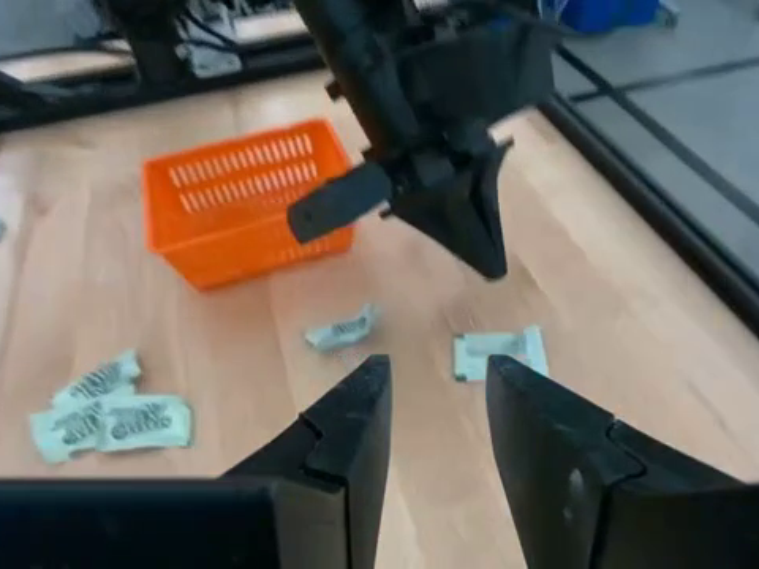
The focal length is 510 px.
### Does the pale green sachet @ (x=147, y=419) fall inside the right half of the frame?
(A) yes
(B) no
(B) no

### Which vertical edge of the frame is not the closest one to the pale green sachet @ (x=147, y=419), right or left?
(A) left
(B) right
(B) right

